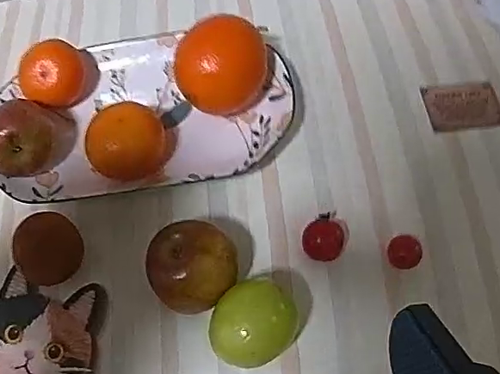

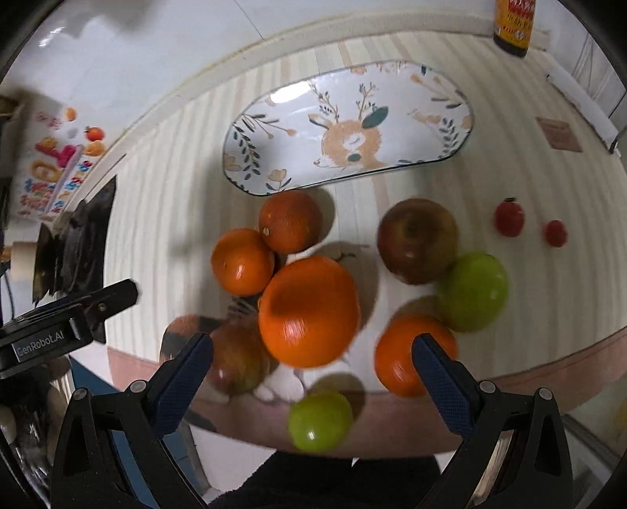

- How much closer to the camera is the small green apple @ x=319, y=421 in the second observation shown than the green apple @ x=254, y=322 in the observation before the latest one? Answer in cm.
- 15.8 centimetres
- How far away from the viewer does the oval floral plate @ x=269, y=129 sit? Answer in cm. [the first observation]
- Around 42.4 centimetres
